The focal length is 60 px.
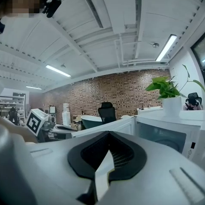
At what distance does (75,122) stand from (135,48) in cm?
372.1

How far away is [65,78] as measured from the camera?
369.2 cm

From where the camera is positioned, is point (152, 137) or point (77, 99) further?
point (77, 99)

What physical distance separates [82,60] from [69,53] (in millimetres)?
599

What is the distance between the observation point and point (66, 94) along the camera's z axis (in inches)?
142.73

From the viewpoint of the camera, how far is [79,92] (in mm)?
3300

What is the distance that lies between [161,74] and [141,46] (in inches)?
60.13

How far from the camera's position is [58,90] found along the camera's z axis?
155.32 inches

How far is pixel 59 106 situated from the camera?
377.7cm

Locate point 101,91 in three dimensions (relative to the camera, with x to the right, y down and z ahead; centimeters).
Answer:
(-5.3, -51.1, 289.4)

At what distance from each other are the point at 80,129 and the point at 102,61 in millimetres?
2996

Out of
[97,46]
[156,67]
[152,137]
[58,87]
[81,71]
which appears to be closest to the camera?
[152,137]

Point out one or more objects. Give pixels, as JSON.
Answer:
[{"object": "microwave", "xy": [188, 131]}]

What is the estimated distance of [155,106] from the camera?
2.079m

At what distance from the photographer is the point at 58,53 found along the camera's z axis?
1.736m

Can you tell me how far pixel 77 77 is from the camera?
337.7 cm

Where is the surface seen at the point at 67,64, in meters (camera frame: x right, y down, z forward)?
(-1.563, -1.637, 2.468)

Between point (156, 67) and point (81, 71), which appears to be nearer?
point (156, 67)
